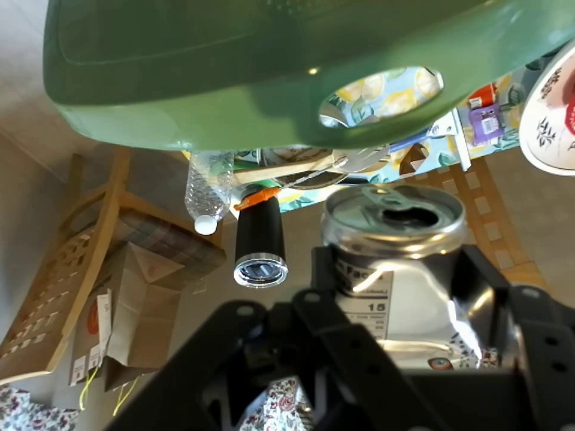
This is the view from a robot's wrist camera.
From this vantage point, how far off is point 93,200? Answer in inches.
58.9
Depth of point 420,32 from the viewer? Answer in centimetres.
13.3
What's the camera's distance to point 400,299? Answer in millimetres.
154
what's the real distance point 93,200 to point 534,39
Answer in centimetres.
153.5
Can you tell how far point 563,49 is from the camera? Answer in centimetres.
57.1
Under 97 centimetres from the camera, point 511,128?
Yes.
